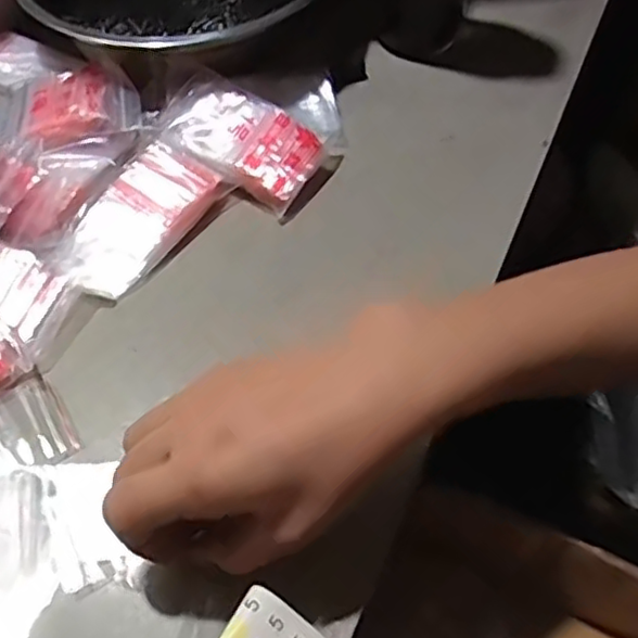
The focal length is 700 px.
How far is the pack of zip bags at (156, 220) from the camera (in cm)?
44.5
